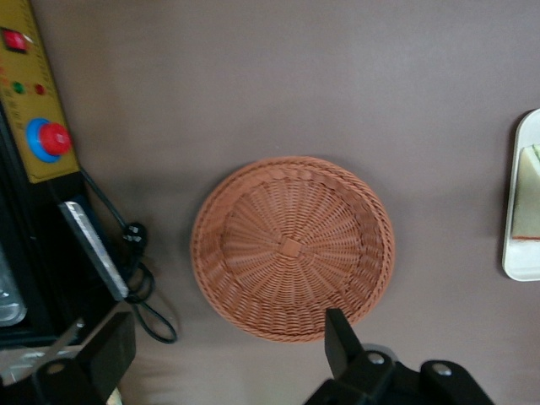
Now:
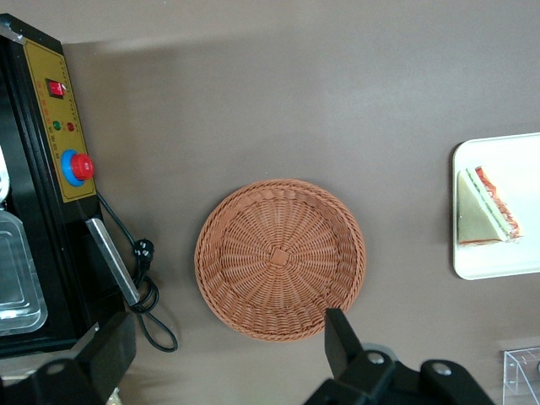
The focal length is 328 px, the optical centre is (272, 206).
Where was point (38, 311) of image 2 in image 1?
[14, 304]
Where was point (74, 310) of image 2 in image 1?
[52, 306]
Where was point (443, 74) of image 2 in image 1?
[517, 15]
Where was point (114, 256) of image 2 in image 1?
[95, 245]
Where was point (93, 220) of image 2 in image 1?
[68, 204]
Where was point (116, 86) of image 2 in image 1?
[95, 38]
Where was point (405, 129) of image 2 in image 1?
[456, 93]
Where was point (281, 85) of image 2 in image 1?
[297, 35]
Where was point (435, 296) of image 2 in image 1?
[476, 297]
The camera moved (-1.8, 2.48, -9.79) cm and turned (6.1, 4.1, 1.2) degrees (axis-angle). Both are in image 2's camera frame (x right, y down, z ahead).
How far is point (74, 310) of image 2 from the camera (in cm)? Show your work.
Match in image 1: (52, 306)
Lens distortion: small
Without the rotation = (52, 306) rotated by (-6.1, -4.1, -1.2) degrees = (9, 358)
Parallax in x = 9 - 74 = -65 px
Pixels from centre = 9 - 272 = -263 px
Depth = (focal length * move right - pixels from centre * move ahead) / parallax = (328 * (-1.8) - (-263) * (-9.79)) / (-65) = (-590.4 - 2574.77) / (-65) = -3165.17 / (-65) = 48.7 cm
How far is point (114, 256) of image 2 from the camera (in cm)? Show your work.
Match in image 1: (95, 245)
Lens distortion: small
Without the rotation = (95, 245) rotated by (-6.1, -4.1, -1.2) degrees = (61, 288)
Parallax in x = 61 - 114 = -53 px
Pixels from centre = 61 - 272 = -211 px
Depth = (focal length * move right - pixels from centre * move ahead) / parallax = (328 * (-1.8) - (-211) * (-9.79)) / (-53) = (-590.4 - 2065.69) / (-53) = -2656.09 / (-53) = 50.1 cm
